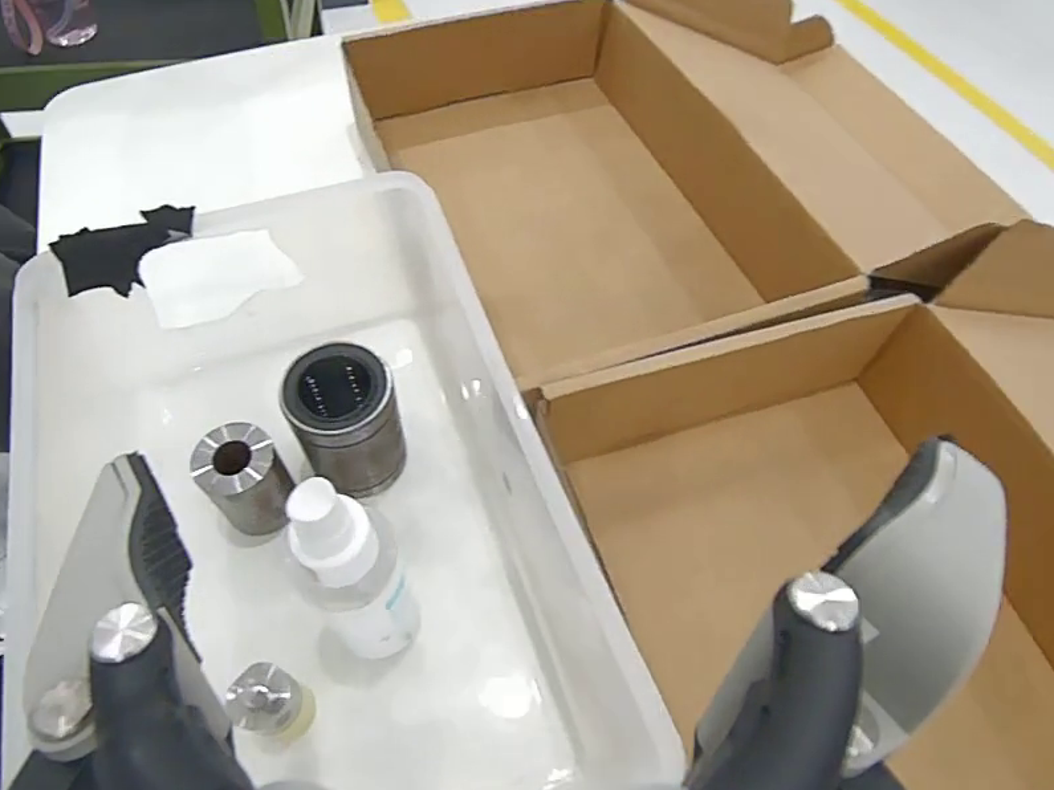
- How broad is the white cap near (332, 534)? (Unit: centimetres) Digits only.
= 2.8
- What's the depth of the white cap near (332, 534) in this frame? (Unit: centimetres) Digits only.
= 21.9
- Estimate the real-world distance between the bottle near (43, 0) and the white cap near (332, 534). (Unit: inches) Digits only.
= 41.8
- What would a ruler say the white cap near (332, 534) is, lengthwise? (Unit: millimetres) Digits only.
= 40
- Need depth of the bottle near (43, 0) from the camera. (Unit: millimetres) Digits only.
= 846
